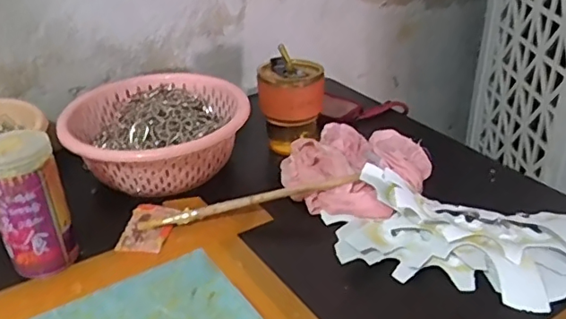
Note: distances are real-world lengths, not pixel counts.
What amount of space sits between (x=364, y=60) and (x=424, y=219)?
0.477 metres

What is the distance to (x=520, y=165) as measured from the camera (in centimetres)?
87.7

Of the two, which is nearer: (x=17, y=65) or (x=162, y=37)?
(x=17, y=65)

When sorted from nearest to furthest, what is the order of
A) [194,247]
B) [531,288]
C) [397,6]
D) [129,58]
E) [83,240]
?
[531,288]
[194,247]
[83,240]
[129,58]
[397,6]

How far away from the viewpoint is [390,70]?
100.9cm

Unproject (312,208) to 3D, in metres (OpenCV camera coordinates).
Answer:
(0.033, 0.055, 0.609)

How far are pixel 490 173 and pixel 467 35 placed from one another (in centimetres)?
43.4

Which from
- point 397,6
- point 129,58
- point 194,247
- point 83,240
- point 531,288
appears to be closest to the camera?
point 531,288

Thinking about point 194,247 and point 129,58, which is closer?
point 194,247

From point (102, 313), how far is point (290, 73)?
0.358 meters

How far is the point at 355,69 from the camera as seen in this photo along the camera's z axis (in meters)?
0.954

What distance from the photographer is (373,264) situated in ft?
1.753

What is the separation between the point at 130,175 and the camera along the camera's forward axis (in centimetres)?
60.7

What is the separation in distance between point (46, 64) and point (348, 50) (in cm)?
48.0

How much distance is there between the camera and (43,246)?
0.518 m

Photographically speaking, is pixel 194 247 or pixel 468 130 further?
pixel 468 130

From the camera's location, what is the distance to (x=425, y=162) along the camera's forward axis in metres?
0.660

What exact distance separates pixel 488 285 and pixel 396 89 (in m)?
0.582

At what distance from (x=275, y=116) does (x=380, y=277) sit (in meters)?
0.254

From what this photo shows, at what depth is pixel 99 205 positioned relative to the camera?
2.192 ft

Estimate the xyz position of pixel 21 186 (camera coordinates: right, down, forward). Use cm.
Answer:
(-23.4, 2.4, 48.3)

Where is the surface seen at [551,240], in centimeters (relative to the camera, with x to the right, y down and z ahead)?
(25.5, 7.7, 51.4)

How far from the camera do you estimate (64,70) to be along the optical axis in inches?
28.04
